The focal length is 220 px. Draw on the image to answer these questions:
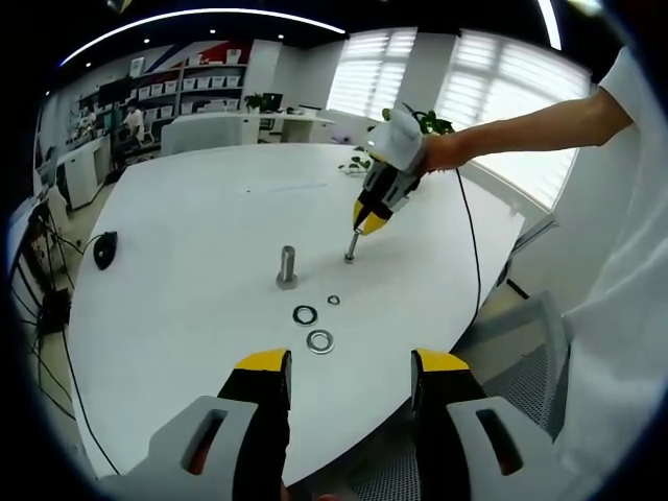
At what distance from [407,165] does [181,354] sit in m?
0.38

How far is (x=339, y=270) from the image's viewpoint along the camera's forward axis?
0.39 meters

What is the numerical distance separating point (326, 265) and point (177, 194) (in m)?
0.47

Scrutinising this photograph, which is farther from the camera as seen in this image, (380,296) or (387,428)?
(380,296)

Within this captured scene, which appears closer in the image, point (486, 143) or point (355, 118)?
point (486, 143)

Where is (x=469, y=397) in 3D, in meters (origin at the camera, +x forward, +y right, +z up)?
(0.060, 0.047, -0.053)

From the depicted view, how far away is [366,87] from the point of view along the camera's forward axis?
303.9 centimetres

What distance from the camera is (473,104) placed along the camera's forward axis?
1.89 meters

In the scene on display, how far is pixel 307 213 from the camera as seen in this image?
0.52 m

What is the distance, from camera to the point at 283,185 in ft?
2.03

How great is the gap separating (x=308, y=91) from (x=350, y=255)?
5468 mm

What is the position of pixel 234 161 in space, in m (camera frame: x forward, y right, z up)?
(0.727, -0.426, 0.368)

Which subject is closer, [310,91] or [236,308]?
[236,308]

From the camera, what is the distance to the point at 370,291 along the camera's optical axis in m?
0.36

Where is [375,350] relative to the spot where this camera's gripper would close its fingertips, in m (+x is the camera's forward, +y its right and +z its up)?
(0.161, 0.039, -0.068)

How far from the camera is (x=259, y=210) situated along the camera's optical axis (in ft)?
1.58

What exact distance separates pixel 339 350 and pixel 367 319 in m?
0.07

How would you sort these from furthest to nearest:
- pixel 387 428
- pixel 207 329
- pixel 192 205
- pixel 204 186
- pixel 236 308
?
pixel 204 186
pixel 192 205
pixel 236 308
pixel 207 329
pixel 387 428

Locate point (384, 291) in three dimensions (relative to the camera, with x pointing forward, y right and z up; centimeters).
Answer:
(37.0, 7.0, -6.1)

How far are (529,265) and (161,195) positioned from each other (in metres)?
2.94

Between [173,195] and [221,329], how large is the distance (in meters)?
0.45

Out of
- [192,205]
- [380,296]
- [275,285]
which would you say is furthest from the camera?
[192,205]

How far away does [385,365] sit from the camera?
0.26 m

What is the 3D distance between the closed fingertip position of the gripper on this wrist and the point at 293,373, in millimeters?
148

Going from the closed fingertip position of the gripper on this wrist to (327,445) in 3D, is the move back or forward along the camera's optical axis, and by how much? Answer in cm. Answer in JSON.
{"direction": "forward", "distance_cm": 5.0}

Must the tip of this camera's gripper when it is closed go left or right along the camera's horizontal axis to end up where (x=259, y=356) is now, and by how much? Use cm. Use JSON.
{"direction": "left", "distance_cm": 4.3}

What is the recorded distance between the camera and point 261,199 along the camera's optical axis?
525 millimetres
